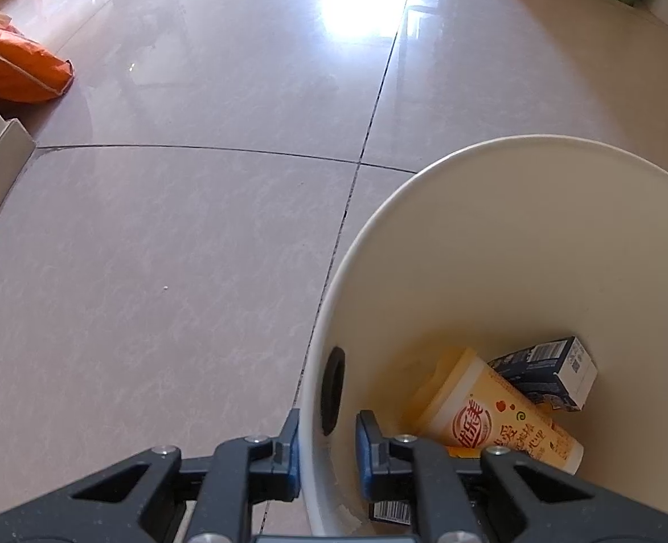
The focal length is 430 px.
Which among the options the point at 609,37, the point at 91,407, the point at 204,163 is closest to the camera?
the point at 91,407

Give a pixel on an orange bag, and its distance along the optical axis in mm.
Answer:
(12, 65), 468 mm

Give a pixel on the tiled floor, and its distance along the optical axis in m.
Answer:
(168, 290), 0.409 m

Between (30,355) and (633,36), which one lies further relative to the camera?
(633,36)

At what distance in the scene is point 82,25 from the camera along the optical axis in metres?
0.729

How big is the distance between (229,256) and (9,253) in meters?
0.327

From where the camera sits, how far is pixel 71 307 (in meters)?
0.406

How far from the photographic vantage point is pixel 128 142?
0.516 meters

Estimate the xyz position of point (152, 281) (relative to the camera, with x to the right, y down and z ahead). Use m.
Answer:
(-0.187, 0.007, 0.414)

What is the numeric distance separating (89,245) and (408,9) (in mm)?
647

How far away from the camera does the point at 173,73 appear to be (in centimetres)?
58.5

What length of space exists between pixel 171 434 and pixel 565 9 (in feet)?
3.497

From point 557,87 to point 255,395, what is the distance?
2.049ft

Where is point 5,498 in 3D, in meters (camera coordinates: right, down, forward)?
(-0.359, 0.230, 0.307)

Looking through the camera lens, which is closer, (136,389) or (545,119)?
(136,389)

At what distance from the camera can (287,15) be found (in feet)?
2.145

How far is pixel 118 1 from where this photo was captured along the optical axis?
768 millimetres

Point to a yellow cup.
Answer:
(496, 418)

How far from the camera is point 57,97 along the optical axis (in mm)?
592

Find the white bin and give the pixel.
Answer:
(624,254)

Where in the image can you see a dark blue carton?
(547,372)

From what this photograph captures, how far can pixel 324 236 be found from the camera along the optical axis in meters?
0.431
